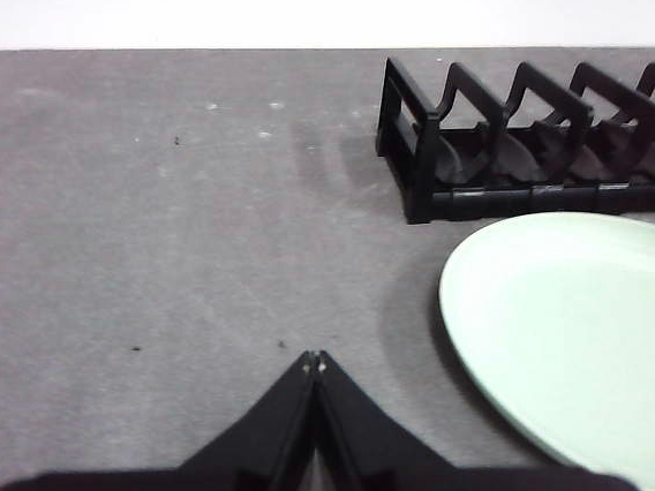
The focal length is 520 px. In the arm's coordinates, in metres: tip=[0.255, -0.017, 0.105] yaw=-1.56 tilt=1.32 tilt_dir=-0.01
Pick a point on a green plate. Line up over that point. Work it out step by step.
Green plate: pixel (572, 331)
Where the gripper would land: below the image
Offset right in the image ≈ 0.143 m
Offset up in the image ≈ 0.117 m
Image right, in the arm's axes = (cos(yaw), sin(yaw)) = (cos(-1.56), sin(-1.56)) = (0.011, -1.000)
Image up, in the arm's axes = (-sin(yaw), cos(yaw)) = (1.000, 0.011)
Move = offset right × image right + offset up × image up = 0.143 × (0.011, -1.000) + 0.117 × (1.000, 0.011) = (0.119, -0.142) m
Goal = tip + move = (0.255, -0.017) + (0.119, -0.142) = (0.374, -0.159) m
Length of the move = √(0.119² + (-0.142)²) = 0.185 m
Already lined up (within 0.02 m)? 0.185 ≥ 0.02, so no
